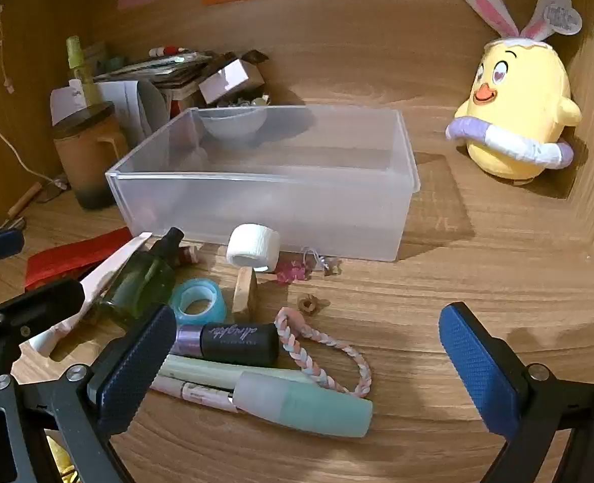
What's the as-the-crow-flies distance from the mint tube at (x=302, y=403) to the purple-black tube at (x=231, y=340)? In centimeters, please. Looks like 5.6 cm.
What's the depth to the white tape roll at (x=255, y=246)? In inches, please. Roughly 8.7 in from the viewpoint.
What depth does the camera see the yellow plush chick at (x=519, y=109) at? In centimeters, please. Roughly 24.0 cm from the viewpoint.
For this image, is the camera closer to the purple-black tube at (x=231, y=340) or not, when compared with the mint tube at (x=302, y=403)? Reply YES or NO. NO
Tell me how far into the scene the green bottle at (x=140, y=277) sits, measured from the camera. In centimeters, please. The camera is 19.9 cm from the green bottle at (x=140, y=277).
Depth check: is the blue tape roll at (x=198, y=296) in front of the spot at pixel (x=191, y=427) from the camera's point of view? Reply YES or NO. NO
